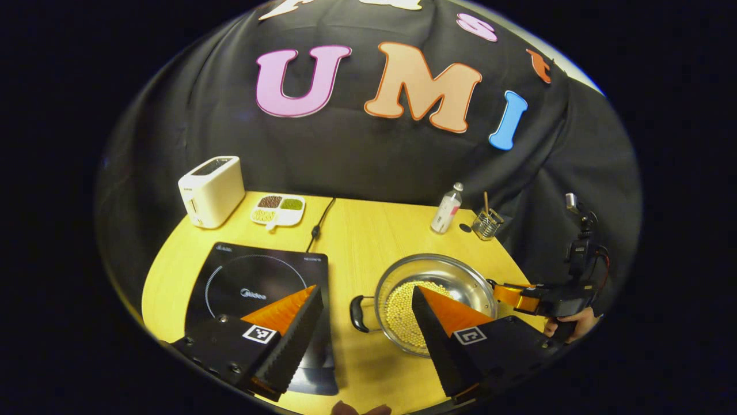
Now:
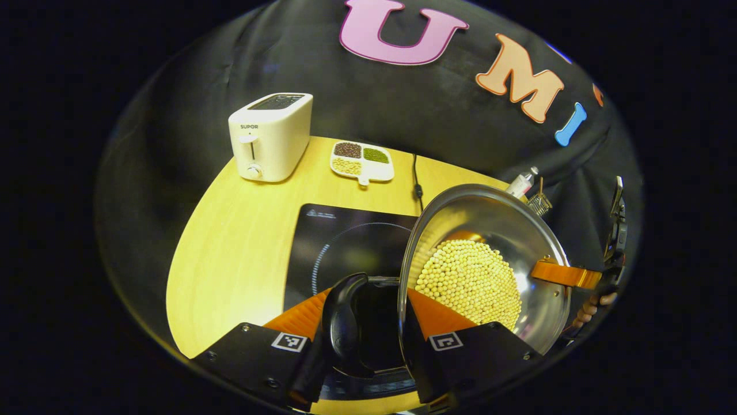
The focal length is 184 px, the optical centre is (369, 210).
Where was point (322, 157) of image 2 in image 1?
[249, 208]
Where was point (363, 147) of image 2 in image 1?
[283, 198]
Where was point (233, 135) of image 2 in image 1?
[182, 194]
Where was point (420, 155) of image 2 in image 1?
[341, 197]
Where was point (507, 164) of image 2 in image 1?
[440, 189]
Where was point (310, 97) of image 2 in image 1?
[236, 159]
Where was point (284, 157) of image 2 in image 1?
[214, 210]
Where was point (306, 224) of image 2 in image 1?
[211, 256]
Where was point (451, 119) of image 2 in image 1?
[359, 158]
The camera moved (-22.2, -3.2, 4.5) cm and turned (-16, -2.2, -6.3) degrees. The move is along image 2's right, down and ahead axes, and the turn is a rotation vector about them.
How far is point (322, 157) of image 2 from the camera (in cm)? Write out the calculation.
Same point in image 1: (249, 208)
Lens distortion: too large to triangulate
Estimated depth ≈ 43.1 cm
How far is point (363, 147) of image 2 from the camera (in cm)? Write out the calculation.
Same point in image 1: (283, 198)
Lens distortion: too large to triangulate
Estimated depth ≈ 47.8 cm
